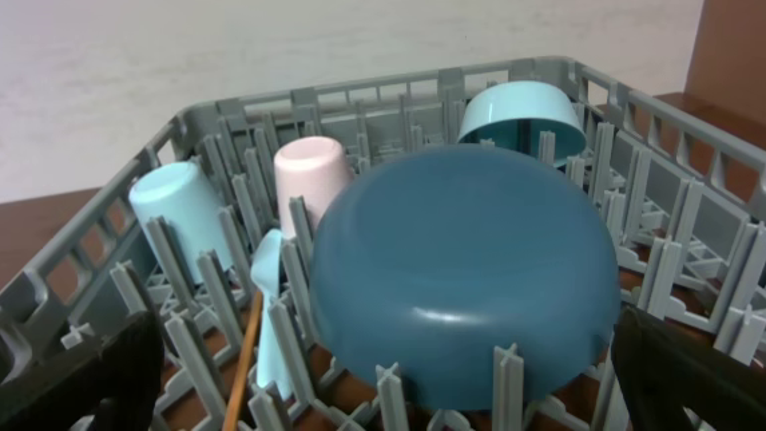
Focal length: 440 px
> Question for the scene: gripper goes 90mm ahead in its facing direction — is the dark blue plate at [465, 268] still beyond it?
yes
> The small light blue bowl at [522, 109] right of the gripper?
yes
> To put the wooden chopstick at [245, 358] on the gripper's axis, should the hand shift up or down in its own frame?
down
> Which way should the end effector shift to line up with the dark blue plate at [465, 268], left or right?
right
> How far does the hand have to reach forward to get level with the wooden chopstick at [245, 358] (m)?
0.142m
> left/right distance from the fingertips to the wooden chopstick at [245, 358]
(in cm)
left by 9.8cm
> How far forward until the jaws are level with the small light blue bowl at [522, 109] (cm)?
28.6cm
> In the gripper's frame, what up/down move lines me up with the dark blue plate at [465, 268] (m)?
down by 0.058m
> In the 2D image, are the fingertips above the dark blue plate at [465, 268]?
no
